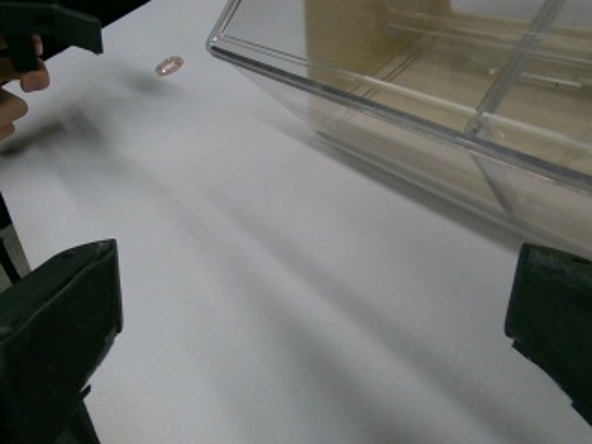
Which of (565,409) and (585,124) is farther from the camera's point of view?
(585,124)

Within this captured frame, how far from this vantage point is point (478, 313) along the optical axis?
0.15 meters

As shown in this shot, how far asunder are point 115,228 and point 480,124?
0.704 feet

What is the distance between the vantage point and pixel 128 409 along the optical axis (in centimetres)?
16.9

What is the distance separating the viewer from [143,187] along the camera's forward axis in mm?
264

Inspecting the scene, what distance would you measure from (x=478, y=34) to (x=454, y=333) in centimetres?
19.6

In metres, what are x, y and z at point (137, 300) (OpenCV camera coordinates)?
(-0.083, 0.041, 0.205)

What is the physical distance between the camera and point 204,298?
195 mm

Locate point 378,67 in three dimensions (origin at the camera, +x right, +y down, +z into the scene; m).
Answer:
(0.054, -0.101, 0.267)

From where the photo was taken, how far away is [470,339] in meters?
0.15

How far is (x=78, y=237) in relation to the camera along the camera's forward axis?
25.1cm

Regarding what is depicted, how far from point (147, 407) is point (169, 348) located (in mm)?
26

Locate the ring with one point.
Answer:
(169,63)

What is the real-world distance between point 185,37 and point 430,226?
1.092 ft

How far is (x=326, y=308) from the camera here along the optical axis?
174 mm

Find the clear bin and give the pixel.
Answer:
(481, 119)

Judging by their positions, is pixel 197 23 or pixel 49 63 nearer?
pixel 197 23

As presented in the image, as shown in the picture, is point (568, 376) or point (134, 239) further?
point (134, 239)

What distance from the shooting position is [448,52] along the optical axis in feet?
0.84
